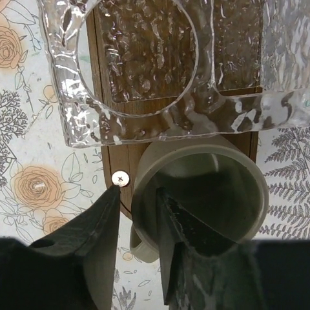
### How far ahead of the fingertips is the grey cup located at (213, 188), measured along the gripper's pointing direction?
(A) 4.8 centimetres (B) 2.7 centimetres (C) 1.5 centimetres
C

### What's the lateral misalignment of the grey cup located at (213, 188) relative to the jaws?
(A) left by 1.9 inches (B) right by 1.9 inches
B

